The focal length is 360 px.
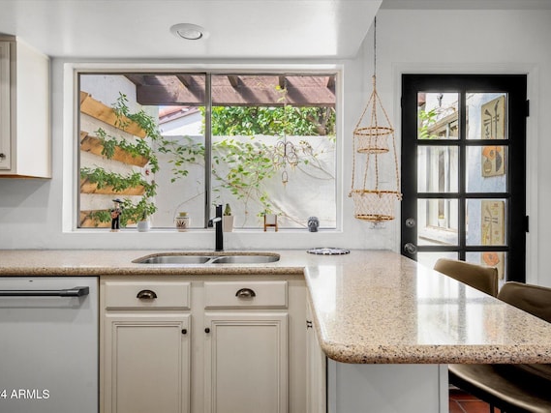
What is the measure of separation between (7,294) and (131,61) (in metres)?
1.67

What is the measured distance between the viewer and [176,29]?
6.87 ft

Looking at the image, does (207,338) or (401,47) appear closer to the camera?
(207,338)

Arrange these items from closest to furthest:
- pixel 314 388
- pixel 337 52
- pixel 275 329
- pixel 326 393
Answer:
pixel 326 393 < pixel 314 388 < pixel 275 329 < pixel 337 52

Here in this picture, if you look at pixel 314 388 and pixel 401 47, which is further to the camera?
pixel 401 47

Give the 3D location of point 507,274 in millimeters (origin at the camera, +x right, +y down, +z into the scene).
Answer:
(1629, 475, 2445)

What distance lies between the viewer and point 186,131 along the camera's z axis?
9.02 ft

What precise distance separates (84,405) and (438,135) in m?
2.68

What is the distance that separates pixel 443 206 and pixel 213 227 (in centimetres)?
165

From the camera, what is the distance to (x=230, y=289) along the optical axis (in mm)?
1878

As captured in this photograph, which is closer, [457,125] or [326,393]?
[326,393]

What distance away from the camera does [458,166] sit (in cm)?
244

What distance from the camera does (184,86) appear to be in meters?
2.74

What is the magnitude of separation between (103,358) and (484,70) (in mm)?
2957

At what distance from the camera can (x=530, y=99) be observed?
240 centimetres

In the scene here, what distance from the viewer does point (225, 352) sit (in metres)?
1.87

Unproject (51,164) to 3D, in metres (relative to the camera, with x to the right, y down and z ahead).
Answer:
(-1.56, -0.29, 2.57)

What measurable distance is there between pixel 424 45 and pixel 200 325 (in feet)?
7.56

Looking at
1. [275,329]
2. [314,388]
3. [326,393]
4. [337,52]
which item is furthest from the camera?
[337,52]

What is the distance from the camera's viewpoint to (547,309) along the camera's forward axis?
132 cm

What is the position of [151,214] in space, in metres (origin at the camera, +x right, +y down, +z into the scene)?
(-0.94, 0.06, 2.77)

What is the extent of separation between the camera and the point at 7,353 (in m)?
1.91

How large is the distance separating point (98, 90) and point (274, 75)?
136 cm
